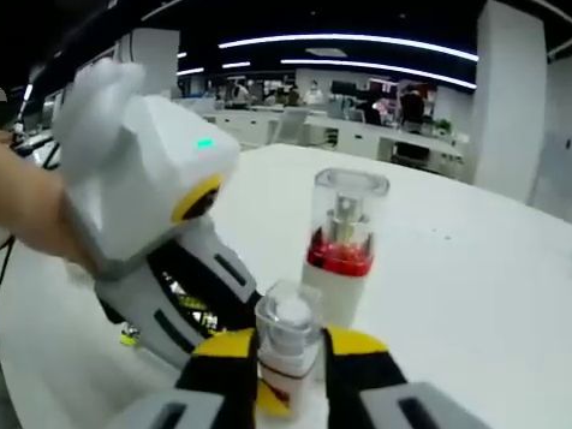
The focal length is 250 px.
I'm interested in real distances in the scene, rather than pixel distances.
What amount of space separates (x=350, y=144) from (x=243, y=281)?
222.4cm

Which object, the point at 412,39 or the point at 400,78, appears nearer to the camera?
the point at 412,39

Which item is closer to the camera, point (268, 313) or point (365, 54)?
point (268, 313)

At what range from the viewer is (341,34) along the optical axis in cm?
365.5

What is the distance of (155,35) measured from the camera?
132.96 inches

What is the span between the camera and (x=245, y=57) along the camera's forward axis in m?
4.871

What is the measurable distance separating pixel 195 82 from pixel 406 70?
185.63 inches

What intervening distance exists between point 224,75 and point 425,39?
13.681 ft

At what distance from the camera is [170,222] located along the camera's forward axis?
0.308 feet

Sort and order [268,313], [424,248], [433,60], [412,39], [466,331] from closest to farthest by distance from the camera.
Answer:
1. [268,313]
2. [466,331]
3. [424,248]
4. [412,39]
5. [433,60]

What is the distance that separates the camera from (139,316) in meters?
0.098

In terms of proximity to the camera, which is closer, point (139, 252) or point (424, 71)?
point (139, 252)

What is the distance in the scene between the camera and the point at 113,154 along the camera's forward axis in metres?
0.074

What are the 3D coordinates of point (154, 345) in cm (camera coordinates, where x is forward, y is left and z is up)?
(9.9, 6.5, -6.4)

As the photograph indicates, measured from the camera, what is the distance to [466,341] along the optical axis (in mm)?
195

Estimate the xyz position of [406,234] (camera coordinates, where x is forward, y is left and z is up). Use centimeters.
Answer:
(41.2, -21.5, -3.6)

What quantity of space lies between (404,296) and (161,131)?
0.298 m

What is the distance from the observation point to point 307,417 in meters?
0.144

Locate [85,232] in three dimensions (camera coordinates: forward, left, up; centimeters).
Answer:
(7.8, 8.0, -0.7)

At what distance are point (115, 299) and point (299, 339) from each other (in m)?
0.086

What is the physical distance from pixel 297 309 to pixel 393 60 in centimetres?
610.8

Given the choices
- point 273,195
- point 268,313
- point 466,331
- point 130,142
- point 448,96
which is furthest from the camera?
point 448,96

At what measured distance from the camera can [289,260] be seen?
1.100ft
